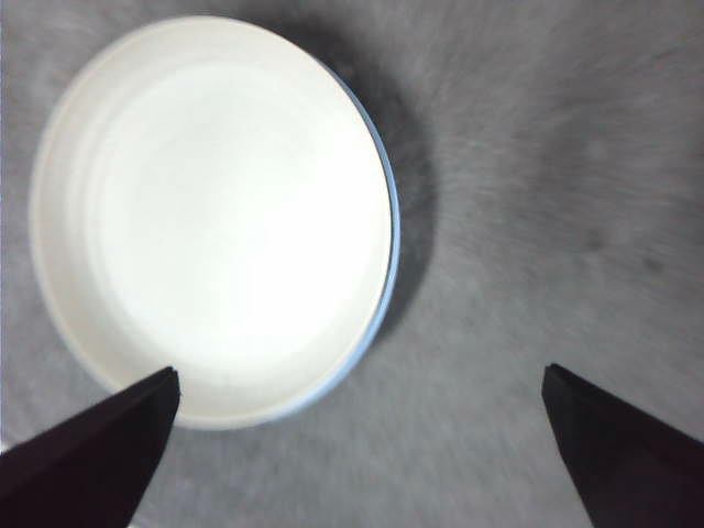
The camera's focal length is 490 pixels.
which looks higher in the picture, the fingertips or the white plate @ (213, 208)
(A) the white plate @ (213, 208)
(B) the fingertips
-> A
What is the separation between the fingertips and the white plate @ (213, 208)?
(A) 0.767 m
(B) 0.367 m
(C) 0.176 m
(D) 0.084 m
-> C
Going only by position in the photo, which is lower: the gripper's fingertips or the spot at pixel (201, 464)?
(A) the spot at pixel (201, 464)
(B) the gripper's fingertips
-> A
